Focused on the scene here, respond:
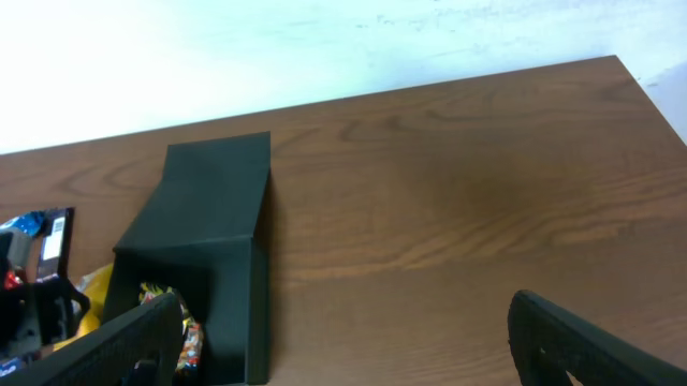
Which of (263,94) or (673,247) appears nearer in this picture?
(673,247)

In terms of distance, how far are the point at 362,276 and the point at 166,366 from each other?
43.9 centimetres

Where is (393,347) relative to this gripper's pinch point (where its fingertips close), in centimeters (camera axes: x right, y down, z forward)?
(7.1, 17.5, 36.9)

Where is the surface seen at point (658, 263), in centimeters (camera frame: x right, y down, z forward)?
(44.3, 10.1, 48.1)

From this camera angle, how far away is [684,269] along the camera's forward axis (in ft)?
1.554

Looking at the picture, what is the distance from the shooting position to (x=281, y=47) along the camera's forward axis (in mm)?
596

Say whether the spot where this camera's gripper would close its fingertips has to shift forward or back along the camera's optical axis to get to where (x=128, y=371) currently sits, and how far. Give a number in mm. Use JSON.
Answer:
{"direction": "back", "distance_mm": 18}

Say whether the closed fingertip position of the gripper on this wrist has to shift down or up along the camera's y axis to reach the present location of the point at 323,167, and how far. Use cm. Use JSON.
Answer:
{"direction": "up", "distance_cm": 7.6}

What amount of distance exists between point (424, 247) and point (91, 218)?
1.873 ft

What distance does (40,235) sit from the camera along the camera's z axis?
0.592 meters

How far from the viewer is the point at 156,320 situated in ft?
0.274

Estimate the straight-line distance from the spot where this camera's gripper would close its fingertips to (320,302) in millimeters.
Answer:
426

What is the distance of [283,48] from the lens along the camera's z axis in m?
0.599

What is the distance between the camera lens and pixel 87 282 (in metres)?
0.487

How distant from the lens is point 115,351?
0.070m

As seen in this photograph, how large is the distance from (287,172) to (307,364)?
1.013ft

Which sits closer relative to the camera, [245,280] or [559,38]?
[245,280]

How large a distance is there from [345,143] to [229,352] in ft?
1.252

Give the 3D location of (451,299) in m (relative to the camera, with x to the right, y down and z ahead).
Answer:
(0.155, 0.152, 0.486)

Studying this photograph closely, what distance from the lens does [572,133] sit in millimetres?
595

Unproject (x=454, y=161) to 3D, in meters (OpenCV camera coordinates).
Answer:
(0.194, -0.051, 0.591)

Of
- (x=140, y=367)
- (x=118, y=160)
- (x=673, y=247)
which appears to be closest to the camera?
(x=140, y=367)

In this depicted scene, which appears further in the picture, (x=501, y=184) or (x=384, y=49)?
(x=384, y=49)

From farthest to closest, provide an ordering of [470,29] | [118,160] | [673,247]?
1. [118,160]
2. [470,29]
3. [673,247]

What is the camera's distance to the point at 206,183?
0.602m

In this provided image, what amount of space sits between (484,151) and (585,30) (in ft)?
0.987

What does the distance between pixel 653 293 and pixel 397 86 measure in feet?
1.681
